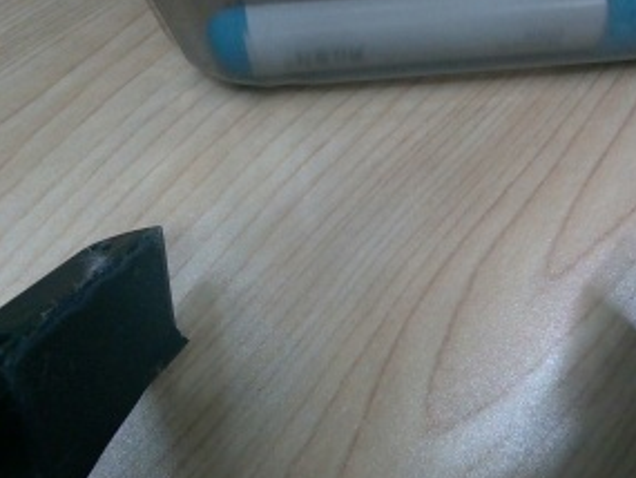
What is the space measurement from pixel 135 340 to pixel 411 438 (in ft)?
0.172

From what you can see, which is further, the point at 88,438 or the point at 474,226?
the point at 474,226

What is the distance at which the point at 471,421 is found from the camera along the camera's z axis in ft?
0.297

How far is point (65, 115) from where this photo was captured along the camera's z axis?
0.412 feet

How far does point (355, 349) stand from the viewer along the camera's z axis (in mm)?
98

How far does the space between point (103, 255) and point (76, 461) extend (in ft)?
0.093

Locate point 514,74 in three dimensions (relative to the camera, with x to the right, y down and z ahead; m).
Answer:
(0.052, -0.043, 0.123)

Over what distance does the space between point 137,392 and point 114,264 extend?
0.069 ft

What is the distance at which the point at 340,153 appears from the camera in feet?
0.382

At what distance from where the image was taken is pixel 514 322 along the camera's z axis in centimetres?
9.7

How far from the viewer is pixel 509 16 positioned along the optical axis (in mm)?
106

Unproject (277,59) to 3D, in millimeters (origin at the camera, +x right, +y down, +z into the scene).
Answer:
(-9, -41, 111)

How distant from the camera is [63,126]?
124mm

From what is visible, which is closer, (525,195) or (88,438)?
(88,438)

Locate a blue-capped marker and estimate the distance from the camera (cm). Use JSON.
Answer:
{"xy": [471, 23], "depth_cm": 10.7}

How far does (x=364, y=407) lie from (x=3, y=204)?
93 millimetres

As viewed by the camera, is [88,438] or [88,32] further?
[88,32]

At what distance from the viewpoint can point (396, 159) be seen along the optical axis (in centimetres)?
11.5
